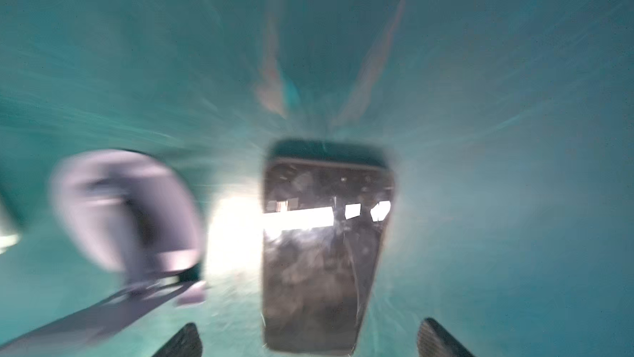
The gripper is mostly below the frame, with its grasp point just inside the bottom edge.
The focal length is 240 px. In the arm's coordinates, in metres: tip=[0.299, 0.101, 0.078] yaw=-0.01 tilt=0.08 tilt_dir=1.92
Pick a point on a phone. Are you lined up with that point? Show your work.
Phone: pixel (323, 259)
Going straight down, the gripper lands at: (305, 256)
Offset right in the image ≈ 0.011 m
Offset up in the image ≈ -0.002 m
Image right, in the arm's axes = (cos(yaw), sin(yaw)) = (cos(-0.01), sin(-0.01)) = (1.000, -0.010)
Image up, in the arm's axes = (-sin(yaw), cos(yaw)) = (0.010, 1.000)
Move = offset right * image right + offset up * image up = 0.011 * (1.000, -0.010) + (-0.002) * (0.010, 1.000) = (0.011, -0.002) m
Goal = tip + move = (0.299, 0.101) + (0.011, -0.002) = (0.310, 0.099) m
Distance to move = sqrt(0.011^2 + (-0.002)^2) = 0.011 m
Lined up (within 0.02 m)? 0.011 < 0.02, so yes
